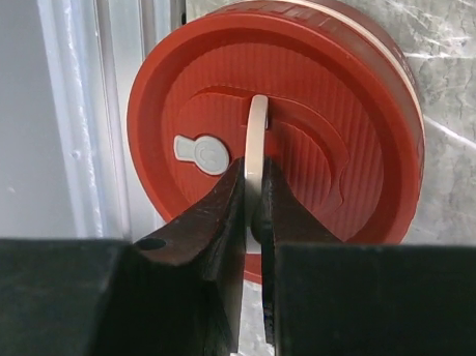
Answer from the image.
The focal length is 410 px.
Which way is the metal rail at (117, 28), left or right of the gripper jaws?
Answer:
From what I can see, left.
So is the red round lunch box lid at (345, 142) left of the fingers, or right of them?
Answer:
Right.
Tell me whether the jaws would still fall short of the metal rail at (117, 28) once pushed 5.6 inches along their axis. Yes or no?
Answer:
no
Can you tell how far the red round lunch box lid at (345, 142) is from the camera?
Answer:
Somewhere near 5.6 inches.
